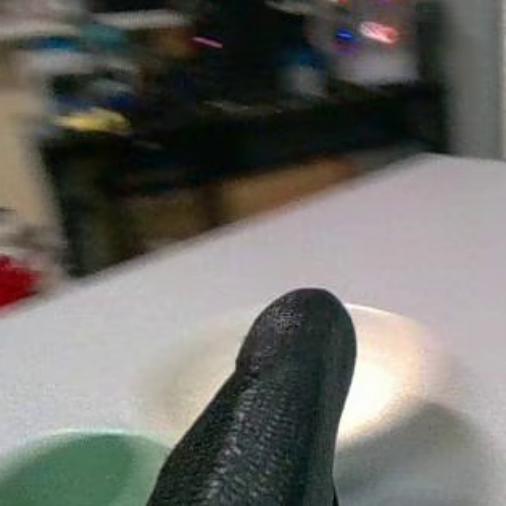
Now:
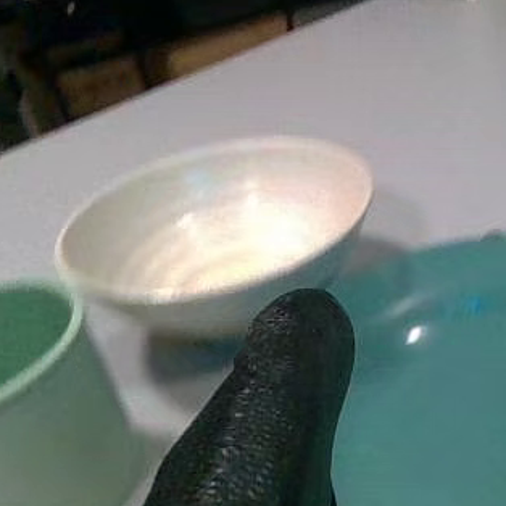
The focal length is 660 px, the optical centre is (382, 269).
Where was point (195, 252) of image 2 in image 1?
hidden
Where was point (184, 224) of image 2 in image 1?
hidden
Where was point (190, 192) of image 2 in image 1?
hidden
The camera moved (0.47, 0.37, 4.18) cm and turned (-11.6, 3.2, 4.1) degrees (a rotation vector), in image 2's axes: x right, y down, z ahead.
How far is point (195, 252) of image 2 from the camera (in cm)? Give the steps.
Same point in image 1: hidden, so can't triangulate
Depth: about 36.3 cm
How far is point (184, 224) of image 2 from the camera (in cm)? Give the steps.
Same point in image 1: hidden, so can't triangulate
Depth: about 36.8 cm
